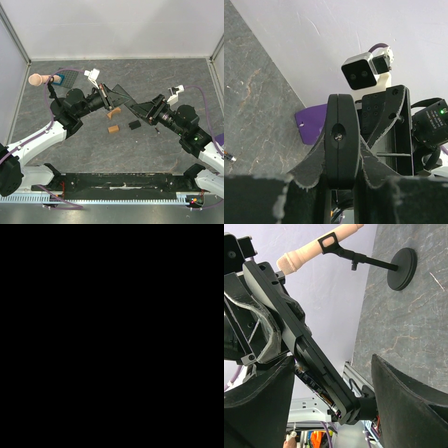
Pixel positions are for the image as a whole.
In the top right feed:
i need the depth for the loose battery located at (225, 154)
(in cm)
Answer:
~40.2 cm
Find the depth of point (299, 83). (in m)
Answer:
~0.744 m
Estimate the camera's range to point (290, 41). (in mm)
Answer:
~715 mm
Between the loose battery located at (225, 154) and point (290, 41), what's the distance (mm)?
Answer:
~456 mm
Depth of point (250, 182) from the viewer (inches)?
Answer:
~1.4 in
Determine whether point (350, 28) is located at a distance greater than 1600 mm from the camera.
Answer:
No
